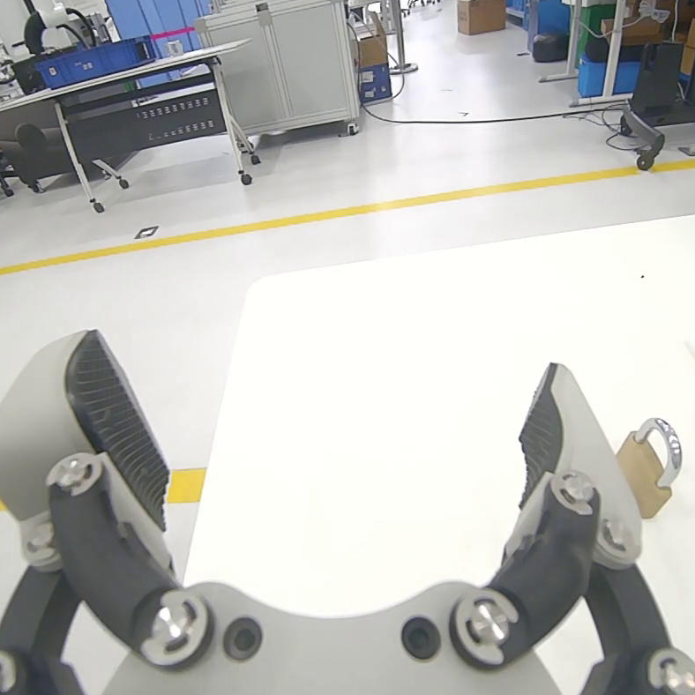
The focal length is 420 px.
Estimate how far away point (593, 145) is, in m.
2.24
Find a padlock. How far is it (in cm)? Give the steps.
Location: (647, 470)
Edge pixels: (639, 429), (669, 498)
Size in the image = sqrt((669 - 639)^2 + (498 - 429)^2) = 75 px
Actual size ≈ 4.5 cm
Depth = focal length * actual size / size in the image = 420 * 4.5 / 75 = 25.2 cm
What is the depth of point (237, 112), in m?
2.94
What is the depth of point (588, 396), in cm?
32.5
